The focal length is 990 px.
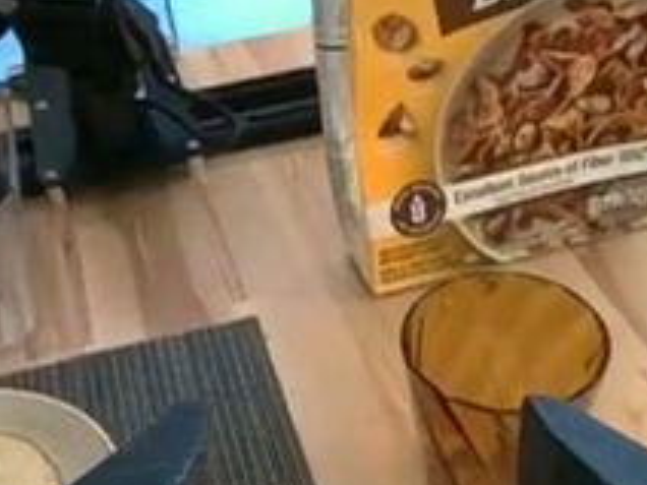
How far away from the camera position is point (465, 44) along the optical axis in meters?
0.564

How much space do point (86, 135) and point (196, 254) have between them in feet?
0.460

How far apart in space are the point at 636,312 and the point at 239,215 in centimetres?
28.0

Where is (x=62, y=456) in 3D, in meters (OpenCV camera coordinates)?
(-0.142, 0.116, 0.528)

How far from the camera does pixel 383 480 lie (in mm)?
520

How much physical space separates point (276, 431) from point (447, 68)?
0.227m

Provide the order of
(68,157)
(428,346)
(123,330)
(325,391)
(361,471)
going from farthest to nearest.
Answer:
(68,157), (123,330), (325,391), (361,471), (428,346)

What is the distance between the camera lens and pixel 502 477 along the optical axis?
1.443ft

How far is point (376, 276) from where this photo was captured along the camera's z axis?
62.8 centimetres

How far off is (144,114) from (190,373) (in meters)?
0.241

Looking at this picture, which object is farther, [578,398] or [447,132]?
[447,132]

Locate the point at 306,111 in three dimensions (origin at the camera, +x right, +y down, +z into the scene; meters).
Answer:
(-0.015, -0.105, 0.804)

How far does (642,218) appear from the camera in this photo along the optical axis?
2.201ft

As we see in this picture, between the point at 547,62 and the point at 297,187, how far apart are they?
0.731 ft

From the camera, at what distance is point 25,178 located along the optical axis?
0.756 m

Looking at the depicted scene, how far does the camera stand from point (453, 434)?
0.431 metres

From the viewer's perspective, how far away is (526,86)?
23.31 inches

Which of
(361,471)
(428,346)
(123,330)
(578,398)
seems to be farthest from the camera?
(123,330)

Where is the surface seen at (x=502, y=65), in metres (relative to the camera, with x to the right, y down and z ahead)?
(0.102, -0.102, 0.579)

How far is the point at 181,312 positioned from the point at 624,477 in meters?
0.565

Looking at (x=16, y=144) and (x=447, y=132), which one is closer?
(x=447, y=132)

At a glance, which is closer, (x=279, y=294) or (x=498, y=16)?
(x=498, y=16)

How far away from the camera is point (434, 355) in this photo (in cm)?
47.2
